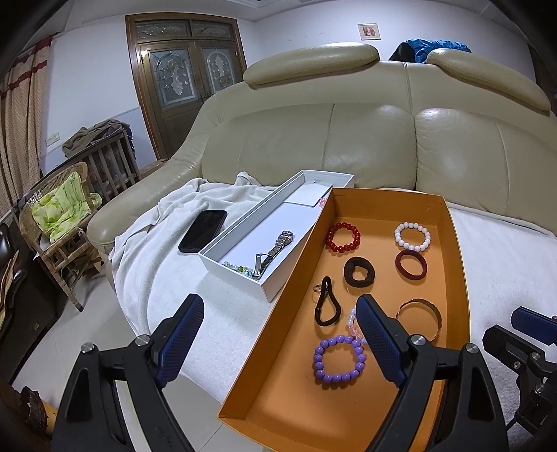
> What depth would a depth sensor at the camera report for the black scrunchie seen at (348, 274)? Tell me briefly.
27.0 cm, roughly.
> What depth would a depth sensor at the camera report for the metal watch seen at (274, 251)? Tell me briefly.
34.3 cm, roughly.
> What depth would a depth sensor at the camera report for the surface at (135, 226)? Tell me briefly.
50.7 cm, roughly.
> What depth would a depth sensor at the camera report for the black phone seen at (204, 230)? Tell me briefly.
44.3 cm, roughly.
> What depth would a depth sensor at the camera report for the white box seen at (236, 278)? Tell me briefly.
28.7 cm, roughly.
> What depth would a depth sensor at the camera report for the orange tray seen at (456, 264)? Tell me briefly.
19.3 cm, roughly.
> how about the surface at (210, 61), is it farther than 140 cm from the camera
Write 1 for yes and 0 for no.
1
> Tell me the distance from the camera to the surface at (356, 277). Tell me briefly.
The surface at (356, 277) sits about 27.3 cm away.
